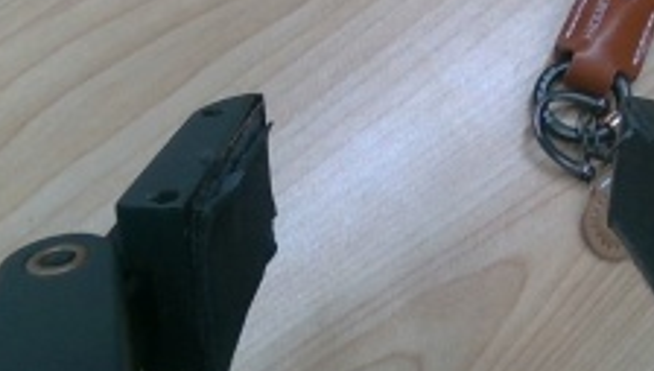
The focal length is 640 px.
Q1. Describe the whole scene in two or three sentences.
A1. A light wood-grain surface fills the background, with a bright sheen across its middle. Dark gripper parts come in from the left and right edges. At the upper right lies a brown leather strap with dark metal rings and a small rounded tag.

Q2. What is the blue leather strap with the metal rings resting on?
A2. The strap is brown, not blue; it's on a wood-grain surface.

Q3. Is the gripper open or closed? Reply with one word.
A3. Open

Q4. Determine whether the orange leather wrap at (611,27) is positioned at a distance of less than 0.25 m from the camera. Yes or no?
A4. yes

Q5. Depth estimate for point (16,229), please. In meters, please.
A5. roughly 0.174 m

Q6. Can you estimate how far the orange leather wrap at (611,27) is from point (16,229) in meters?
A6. roughly 0.173 m

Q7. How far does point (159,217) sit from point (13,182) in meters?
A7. roughly 0.119 m

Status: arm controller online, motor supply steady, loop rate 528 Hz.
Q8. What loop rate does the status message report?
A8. The reported loop rate is 528 Hz.

